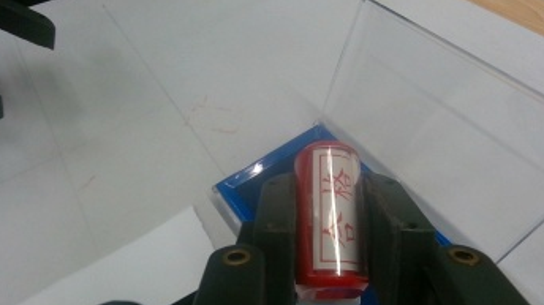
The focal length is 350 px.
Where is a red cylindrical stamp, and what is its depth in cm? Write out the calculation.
Pixel: (328, 171)
Opposite edges: (329, 141), (331, 299)
Size in pixels = sqrt((331 - 329)^2 + (299 - 141)^2) = 158 px
Physical size ≈ 4.3 cm
Depth = focal length * physical size / size in pixels = 350 * 4.3 / 158 = 9.5 cm
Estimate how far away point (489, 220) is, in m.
0.206
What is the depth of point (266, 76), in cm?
29.3
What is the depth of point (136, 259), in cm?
20.5
